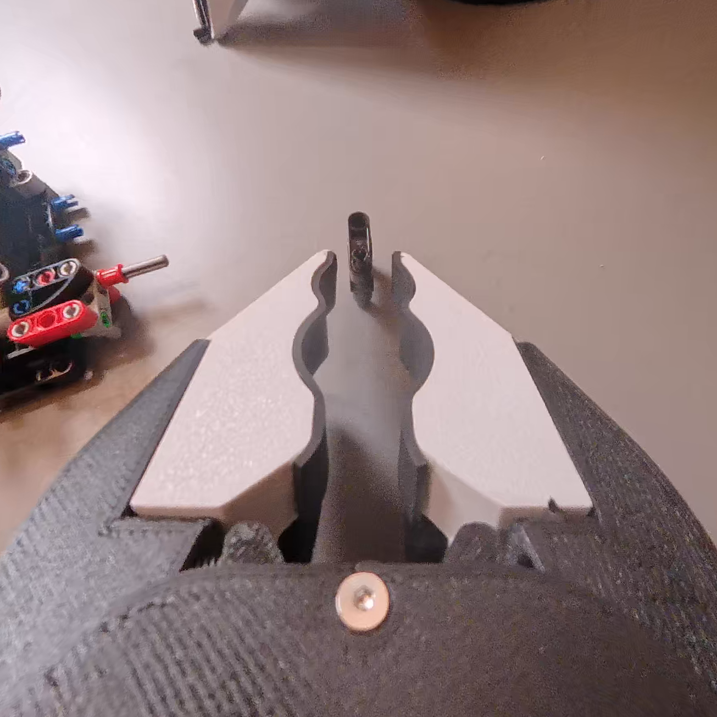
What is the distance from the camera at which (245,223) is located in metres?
0.177

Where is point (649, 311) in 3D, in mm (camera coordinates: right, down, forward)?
(108, -20, 161)

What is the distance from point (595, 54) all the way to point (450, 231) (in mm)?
121

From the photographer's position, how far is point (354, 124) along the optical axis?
18.6 centimetres

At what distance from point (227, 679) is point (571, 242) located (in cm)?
17.3

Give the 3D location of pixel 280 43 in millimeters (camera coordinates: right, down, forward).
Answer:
(-39, -158, 199)

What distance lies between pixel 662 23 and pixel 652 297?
0.149 metres

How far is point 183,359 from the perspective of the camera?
9.2 centimetres

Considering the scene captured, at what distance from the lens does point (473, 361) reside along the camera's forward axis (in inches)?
3.57

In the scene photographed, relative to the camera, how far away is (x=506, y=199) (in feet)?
0.571

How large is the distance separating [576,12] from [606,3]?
1.7cm

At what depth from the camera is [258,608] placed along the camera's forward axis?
0.054 meters

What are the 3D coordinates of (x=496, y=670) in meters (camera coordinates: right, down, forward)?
(0.014, 0.030, 0.050)

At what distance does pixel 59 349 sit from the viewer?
0.154 m

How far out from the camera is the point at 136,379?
0.163 m

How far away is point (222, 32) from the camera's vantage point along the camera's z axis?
19.4 cm
